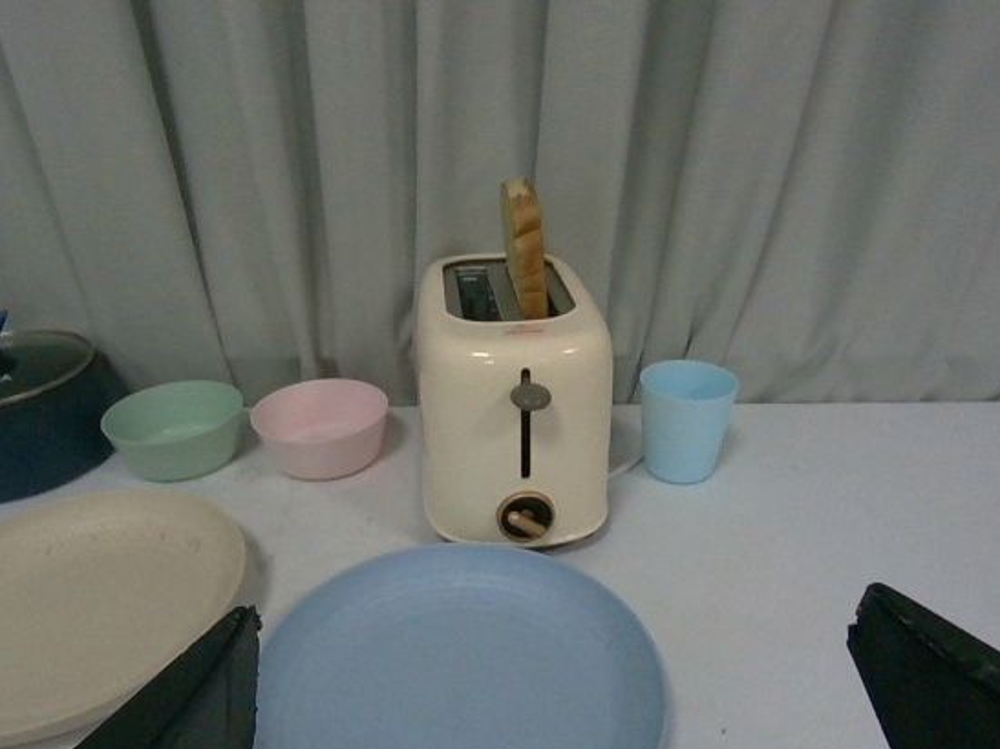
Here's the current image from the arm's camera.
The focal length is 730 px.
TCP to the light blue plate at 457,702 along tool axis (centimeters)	20.4
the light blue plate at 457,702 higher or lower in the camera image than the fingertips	lower
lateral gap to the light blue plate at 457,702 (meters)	0.014 to the left
